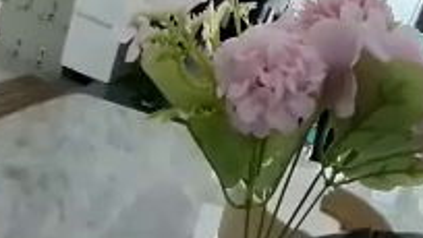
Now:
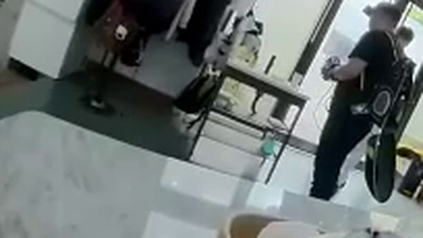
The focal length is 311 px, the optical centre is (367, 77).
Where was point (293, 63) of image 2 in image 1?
hidden
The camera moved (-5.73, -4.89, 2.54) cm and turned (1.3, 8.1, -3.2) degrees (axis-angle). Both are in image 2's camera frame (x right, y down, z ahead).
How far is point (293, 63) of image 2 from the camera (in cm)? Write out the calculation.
Match in image 1: hidden, so can't triangulate
Depth by eye ≈ 351.3 cm
